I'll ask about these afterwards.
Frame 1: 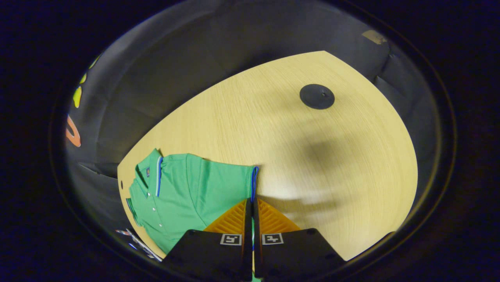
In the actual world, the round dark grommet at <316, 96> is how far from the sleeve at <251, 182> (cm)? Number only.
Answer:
16.9
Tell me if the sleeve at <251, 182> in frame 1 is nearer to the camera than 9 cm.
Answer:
No
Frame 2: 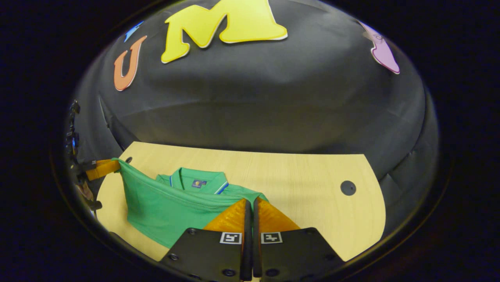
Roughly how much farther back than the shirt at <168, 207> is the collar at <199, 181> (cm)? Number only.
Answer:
9.3
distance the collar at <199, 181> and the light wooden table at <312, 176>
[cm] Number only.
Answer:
30.8
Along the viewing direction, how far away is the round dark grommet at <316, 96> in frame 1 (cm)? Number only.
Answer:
15.9
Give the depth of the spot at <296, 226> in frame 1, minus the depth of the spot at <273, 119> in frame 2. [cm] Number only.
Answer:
-23.0
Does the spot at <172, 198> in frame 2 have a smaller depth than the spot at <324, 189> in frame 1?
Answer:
No
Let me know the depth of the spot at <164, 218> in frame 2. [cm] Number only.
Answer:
18.7
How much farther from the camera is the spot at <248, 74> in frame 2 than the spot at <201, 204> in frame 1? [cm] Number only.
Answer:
6.0
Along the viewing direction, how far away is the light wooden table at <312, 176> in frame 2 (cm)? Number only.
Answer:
30.1
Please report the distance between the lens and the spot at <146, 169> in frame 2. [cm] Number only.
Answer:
33.5
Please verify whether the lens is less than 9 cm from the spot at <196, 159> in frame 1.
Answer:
No
